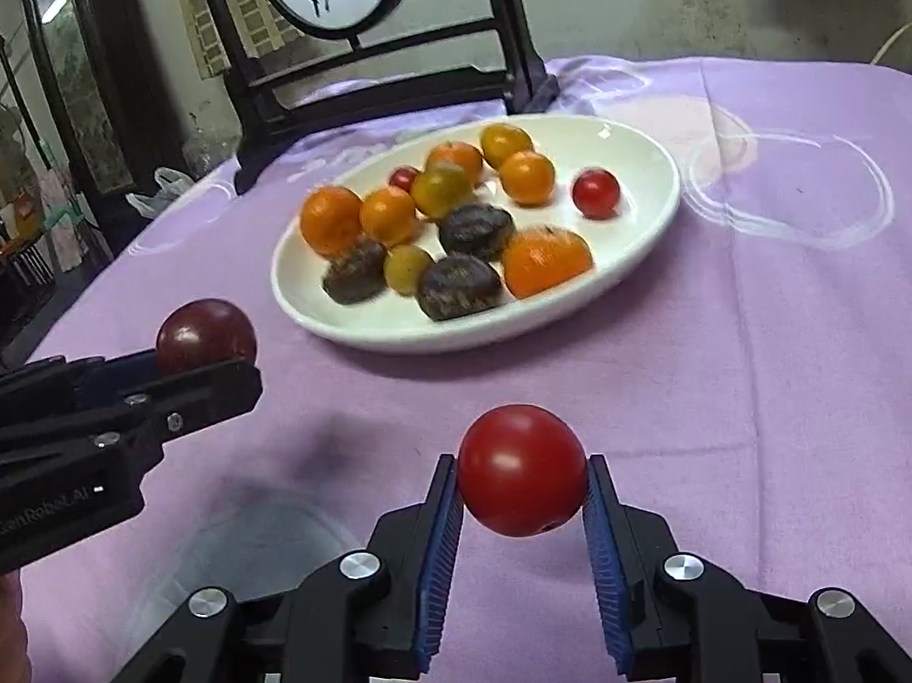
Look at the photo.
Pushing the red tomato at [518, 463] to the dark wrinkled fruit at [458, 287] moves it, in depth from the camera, farther
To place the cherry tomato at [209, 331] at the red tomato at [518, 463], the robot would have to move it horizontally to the right in the image.
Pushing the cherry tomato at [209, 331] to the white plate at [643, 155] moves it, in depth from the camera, farther
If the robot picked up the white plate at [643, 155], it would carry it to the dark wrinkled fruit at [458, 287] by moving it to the left in the frame.
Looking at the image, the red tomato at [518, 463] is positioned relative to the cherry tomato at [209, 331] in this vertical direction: down.
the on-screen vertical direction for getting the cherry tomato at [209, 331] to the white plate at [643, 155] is up
